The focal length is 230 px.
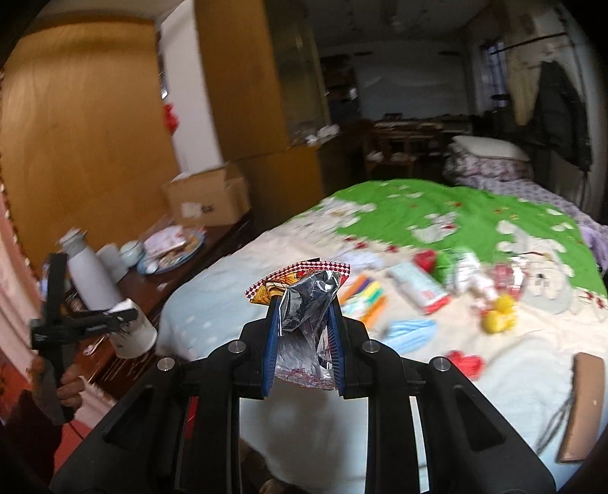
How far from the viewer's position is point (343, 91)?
3384 mm

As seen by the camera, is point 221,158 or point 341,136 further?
point 341,136

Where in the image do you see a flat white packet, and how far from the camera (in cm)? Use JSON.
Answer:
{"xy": [418, 288], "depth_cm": 31.5}

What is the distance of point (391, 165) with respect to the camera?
181.6 centimetres

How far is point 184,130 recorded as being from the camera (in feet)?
3.69

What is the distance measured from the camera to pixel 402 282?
344mm

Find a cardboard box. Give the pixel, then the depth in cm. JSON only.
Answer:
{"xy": [207, 197], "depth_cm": 101.3}

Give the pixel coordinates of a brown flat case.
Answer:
[583, 407]

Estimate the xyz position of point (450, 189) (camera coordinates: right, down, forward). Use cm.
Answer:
(50.3, -18.1, 68.5)

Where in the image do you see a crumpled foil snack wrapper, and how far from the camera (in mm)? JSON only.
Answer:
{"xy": [308, 304], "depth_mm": 114}

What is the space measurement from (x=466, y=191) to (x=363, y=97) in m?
3.48

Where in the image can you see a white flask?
(91, 273)

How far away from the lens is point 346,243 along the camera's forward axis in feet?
1.69

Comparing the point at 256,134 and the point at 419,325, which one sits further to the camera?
the point at 256,134

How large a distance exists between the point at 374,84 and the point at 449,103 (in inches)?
51.49

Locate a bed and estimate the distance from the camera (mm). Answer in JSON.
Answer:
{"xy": [236, 273], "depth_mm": 479}

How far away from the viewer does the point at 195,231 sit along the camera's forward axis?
0.96 meters

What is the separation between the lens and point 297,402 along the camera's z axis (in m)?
0.23

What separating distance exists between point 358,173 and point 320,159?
1110 millimetres

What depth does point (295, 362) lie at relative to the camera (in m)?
0.10

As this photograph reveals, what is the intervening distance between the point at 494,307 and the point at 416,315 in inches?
4.79

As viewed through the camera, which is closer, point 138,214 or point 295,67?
point 138,214

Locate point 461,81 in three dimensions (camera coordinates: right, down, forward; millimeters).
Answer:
(2583, -2644, 2513)
